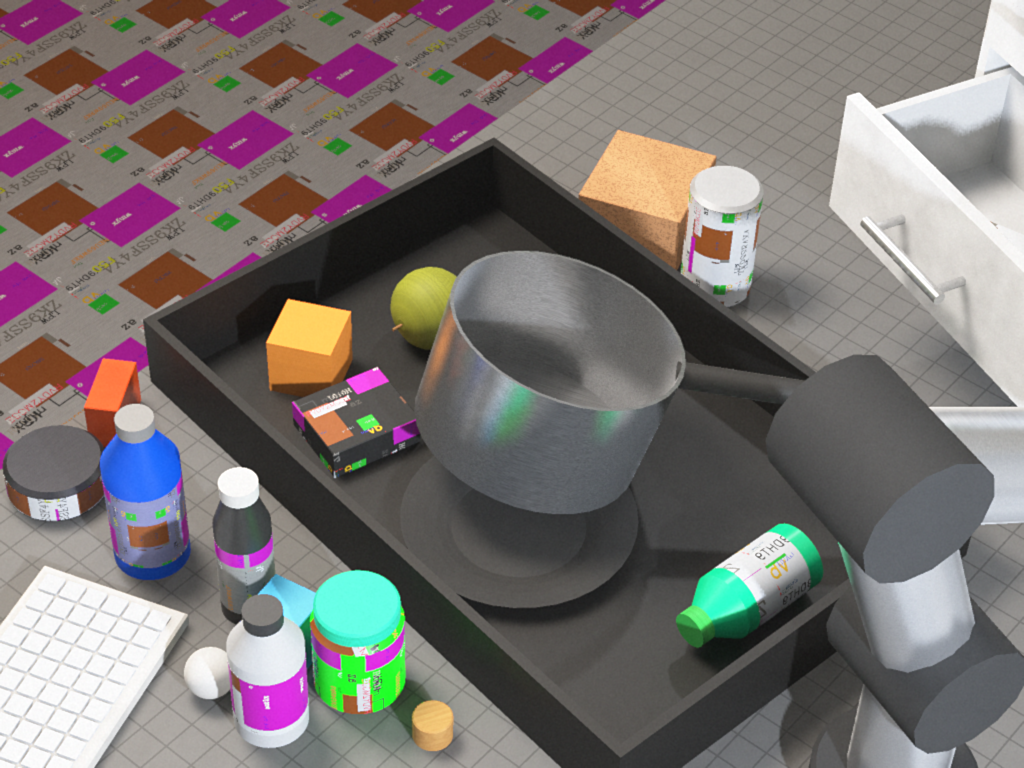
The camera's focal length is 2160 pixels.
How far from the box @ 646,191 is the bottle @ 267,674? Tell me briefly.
0.67 m or so.

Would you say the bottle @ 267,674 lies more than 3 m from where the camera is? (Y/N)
N.

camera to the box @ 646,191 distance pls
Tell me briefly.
Somewhere near 2.02 m.

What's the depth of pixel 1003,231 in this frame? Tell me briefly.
Around 1.80 m.

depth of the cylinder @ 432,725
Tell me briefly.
1.62 m, roughly.

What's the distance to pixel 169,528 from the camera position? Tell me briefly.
Looks like 1.72 m.

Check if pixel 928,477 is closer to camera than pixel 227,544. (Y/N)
Y.

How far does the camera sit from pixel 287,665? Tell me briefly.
Approximately 1.58 m.

